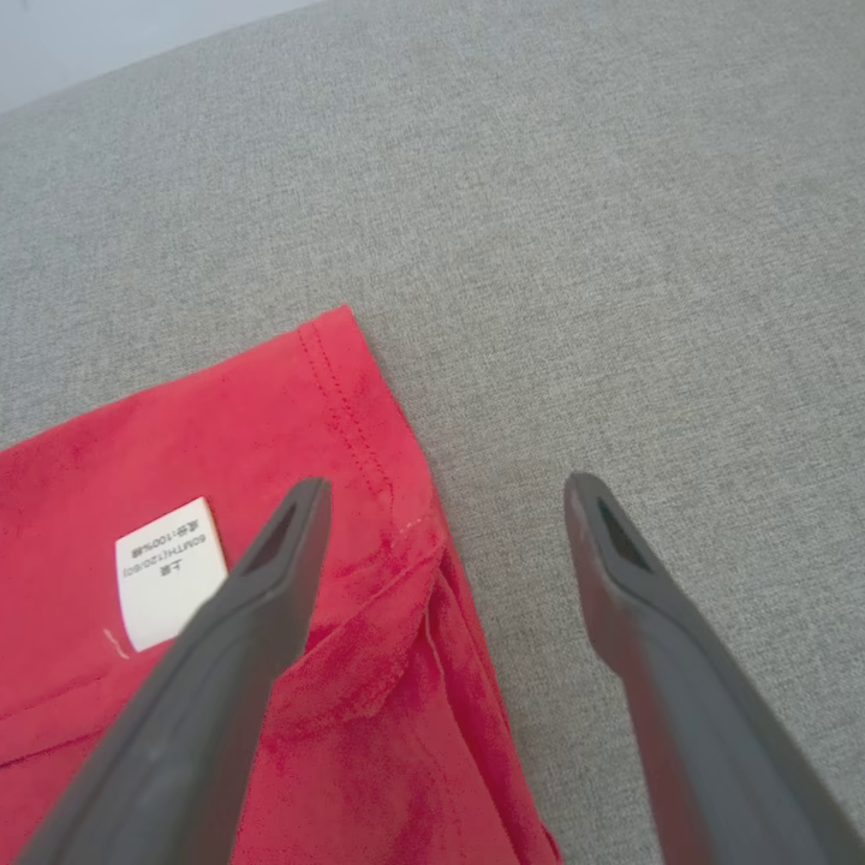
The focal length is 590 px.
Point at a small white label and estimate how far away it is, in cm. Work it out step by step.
Position in the image: (169, 560)
Edges: (120, 600), (220, 550)
Span in pixels = √((220 − 120)² + (600 − 550)²) = 112 px
Actual span ≈ 3.2 cm
Distance = focal length × actual span / span in pixels = 590 × 3.2 / 112 = 16.9 cm
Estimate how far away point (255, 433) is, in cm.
18.8
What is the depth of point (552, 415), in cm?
18.0
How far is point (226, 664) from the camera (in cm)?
7.2
